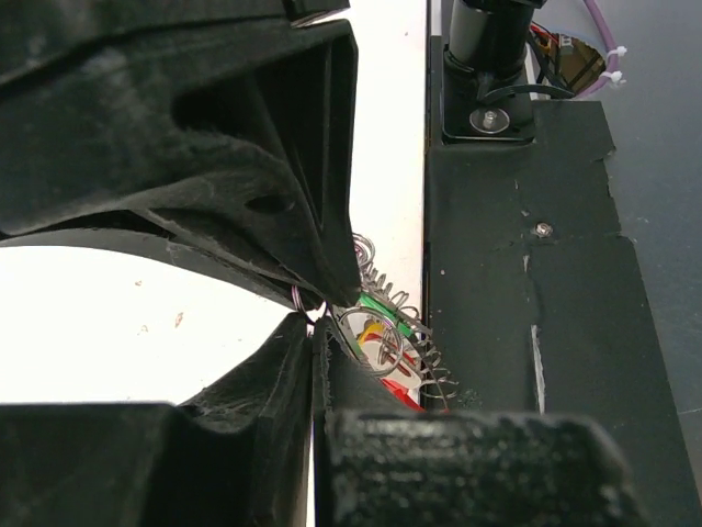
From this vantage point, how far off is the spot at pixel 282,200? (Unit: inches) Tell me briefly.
Measured from the camera, the spot at pixel 282,200 is 3.1 in away.

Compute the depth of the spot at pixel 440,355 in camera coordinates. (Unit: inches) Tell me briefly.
The spot at pixel 440,355 is at a depth of 11.2 in.

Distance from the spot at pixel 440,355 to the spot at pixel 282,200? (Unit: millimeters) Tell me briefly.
Straight-line distance, the spot at pixel 282,200 to the spot at pixel 440,355: 224 mm.

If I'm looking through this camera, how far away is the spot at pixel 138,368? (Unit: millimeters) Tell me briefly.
Seen from the camera, the spot at pixel 138,368 lies at a depth of 288 mm.

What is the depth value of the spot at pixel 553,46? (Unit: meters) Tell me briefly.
From the viewpoint of this photo, the spot at pixel 553,46 is 0.439 m away.

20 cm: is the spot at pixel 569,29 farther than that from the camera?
Yep

